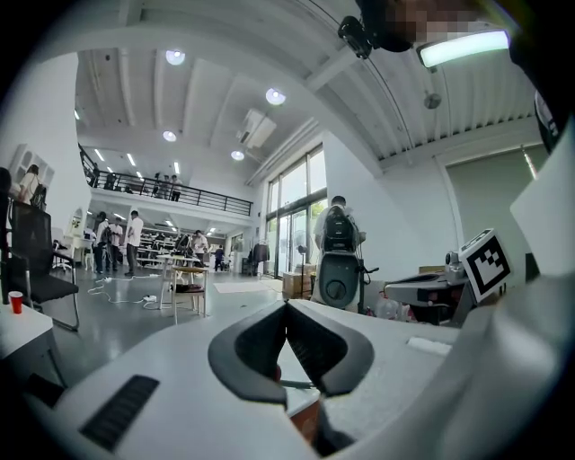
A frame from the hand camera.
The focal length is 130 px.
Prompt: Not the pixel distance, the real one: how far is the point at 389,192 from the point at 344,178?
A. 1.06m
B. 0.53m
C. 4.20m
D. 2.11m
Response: A.

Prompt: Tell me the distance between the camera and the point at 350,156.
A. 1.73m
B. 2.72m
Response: B.

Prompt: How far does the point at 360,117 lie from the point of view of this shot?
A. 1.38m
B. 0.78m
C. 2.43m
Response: A.

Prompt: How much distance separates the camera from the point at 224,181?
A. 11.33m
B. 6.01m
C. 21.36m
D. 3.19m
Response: B.

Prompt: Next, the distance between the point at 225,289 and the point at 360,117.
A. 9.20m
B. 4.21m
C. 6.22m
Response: B.

